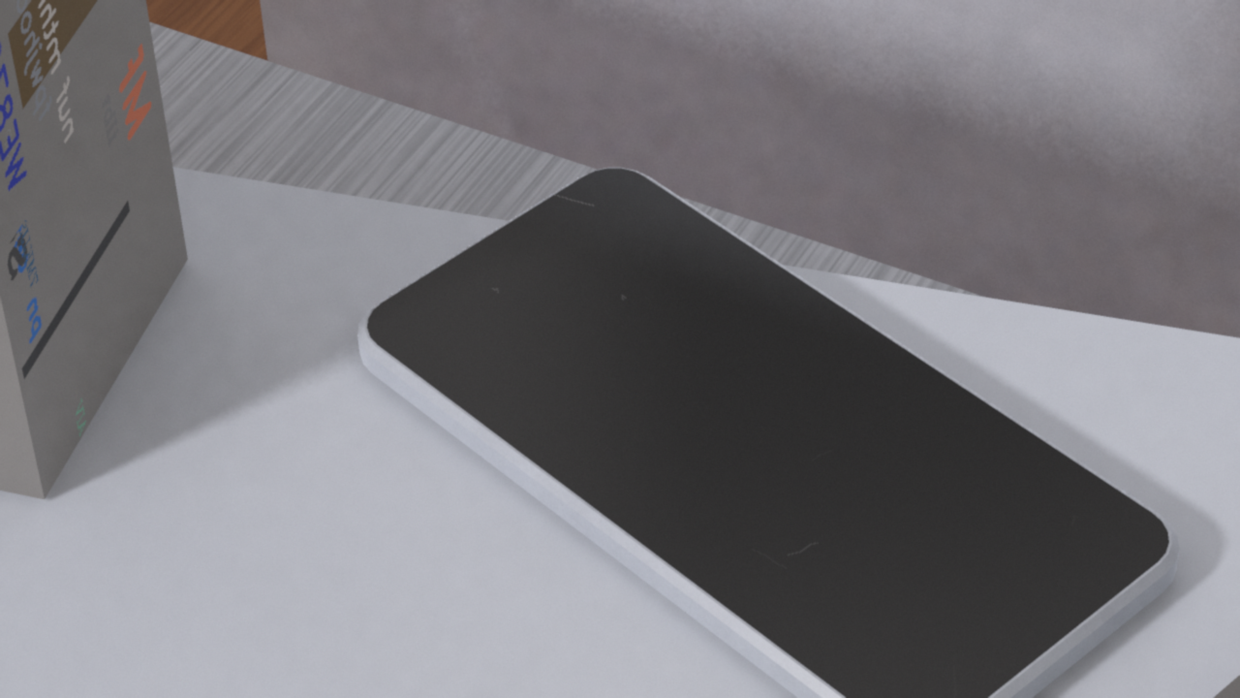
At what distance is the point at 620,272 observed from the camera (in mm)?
650

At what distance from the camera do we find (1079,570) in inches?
23.13

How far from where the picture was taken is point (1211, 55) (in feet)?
3.271

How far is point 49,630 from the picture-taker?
0.595 m

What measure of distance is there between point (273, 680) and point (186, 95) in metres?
0.176

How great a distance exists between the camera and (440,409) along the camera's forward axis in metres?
0.626

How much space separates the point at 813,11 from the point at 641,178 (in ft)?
1.335

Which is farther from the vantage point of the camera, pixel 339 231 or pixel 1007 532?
pixel 339 231

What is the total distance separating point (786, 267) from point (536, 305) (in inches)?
2.16

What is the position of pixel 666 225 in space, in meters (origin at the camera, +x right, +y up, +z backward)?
(0.009, 0.025, -0.661)

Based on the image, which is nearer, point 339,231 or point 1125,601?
point 1125,601

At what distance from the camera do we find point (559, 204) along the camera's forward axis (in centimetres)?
66.6

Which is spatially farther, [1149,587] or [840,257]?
[840,257]

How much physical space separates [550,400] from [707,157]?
51.9 cm

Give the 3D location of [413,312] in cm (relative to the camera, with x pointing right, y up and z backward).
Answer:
(-4.1, 0.7, -64.4)

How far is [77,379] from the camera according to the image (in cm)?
62.4

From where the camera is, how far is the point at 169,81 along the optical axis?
0.717 meters

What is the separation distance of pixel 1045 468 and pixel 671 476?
70mm

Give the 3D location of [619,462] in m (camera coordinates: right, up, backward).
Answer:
(0.000, -0.022, -0.611)

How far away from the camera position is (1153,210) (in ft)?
3.440

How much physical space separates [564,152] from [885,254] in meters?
0.128
